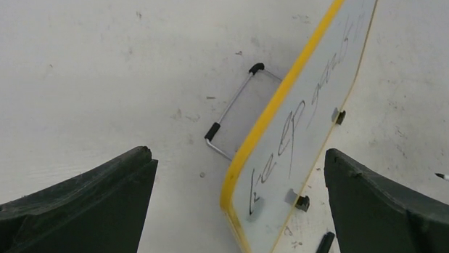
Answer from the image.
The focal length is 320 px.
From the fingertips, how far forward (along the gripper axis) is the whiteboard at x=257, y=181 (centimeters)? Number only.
1.5

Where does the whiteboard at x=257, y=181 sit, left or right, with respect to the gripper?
right

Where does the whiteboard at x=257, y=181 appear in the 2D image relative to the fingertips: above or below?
below

